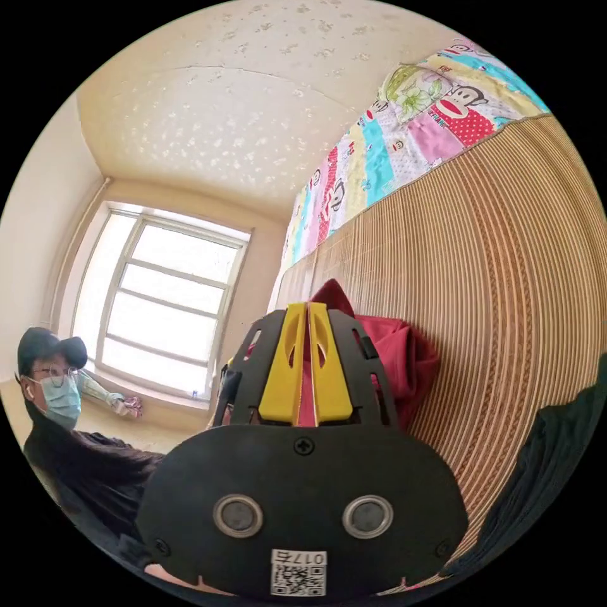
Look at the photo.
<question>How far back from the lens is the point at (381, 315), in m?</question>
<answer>Depth: 0.433 m.</answer>
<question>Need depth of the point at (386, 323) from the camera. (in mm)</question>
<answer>The depth is 382 mm.</answer>
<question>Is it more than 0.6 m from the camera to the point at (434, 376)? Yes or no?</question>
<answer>No</answer>
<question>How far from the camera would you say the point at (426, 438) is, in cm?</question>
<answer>The depth is 23.5 cm.</answer>
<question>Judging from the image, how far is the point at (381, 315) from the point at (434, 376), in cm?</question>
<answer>Around 20.4 cm.</answer>
